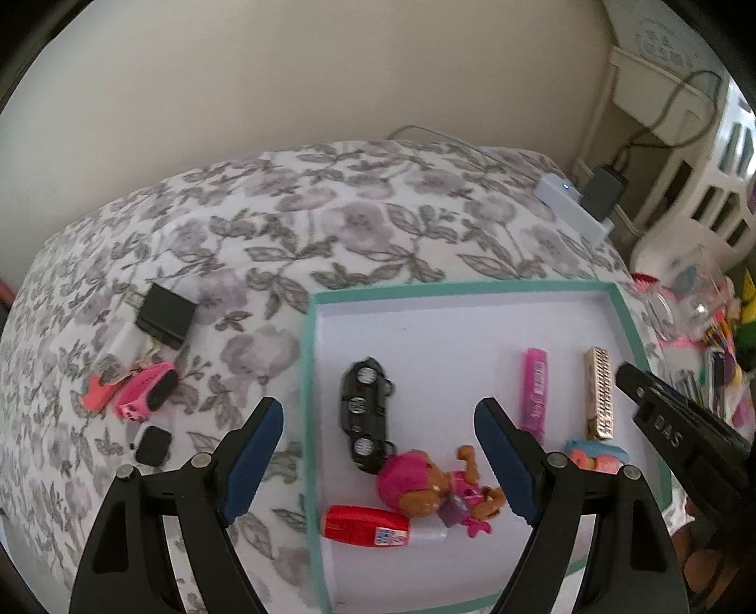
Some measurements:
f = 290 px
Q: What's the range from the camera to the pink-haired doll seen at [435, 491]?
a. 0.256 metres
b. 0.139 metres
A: b
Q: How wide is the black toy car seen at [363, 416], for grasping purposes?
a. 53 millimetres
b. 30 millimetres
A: b
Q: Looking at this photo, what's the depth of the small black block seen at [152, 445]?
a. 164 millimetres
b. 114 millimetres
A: a
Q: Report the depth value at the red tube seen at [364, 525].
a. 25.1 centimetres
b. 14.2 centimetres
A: b
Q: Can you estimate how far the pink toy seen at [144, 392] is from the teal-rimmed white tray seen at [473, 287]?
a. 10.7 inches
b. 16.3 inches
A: a
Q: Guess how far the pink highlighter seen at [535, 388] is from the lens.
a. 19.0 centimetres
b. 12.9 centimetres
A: a
